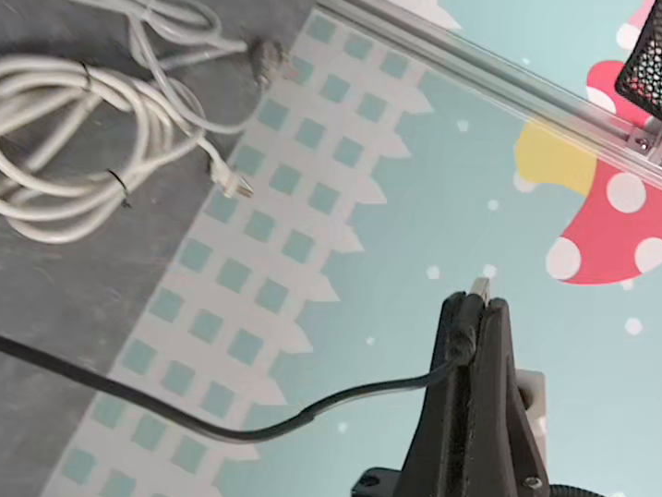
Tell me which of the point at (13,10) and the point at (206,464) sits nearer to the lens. the point at (13,10)
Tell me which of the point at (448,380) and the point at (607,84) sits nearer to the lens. the point at (448,380)
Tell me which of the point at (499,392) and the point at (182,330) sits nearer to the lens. the point at (499,392)
